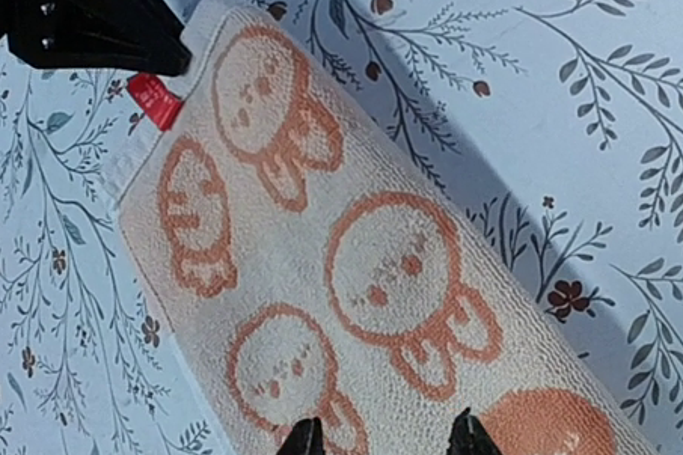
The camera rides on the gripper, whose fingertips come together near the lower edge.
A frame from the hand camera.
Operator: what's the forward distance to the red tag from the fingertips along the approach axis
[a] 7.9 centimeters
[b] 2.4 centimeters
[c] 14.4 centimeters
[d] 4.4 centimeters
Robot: c
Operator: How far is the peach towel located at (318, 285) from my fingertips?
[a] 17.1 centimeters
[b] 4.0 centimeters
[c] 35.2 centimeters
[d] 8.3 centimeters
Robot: d
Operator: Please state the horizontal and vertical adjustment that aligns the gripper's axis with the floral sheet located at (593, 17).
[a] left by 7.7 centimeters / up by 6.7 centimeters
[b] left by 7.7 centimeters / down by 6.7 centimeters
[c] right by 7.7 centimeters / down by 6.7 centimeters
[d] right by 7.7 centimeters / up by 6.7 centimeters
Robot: d
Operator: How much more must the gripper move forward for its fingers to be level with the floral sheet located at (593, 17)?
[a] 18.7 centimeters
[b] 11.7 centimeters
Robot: b
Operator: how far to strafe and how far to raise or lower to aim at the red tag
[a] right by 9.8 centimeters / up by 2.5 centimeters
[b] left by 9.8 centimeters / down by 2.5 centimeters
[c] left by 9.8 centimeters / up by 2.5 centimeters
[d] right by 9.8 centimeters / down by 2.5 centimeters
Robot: c
